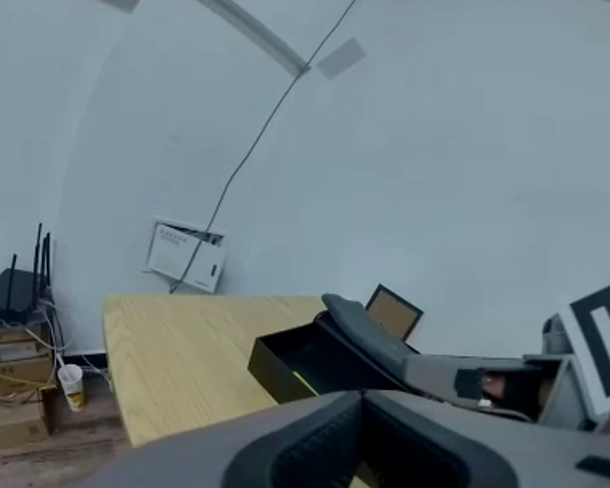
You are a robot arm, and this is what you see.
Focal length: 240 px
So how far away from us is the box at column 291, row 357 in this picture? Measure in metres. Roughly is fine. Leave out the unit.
0.39
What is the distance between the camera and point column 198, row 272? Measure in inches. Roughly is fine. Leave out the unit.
37
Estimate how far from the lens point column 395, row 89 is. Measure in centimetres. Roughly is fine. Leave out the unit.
74
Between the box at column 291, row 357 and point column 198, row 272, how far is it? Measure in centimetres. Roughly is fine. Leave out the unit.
69
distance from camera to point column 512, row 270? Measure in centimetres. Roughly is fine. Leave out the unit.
44
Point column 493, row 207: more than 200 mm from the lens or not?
yes
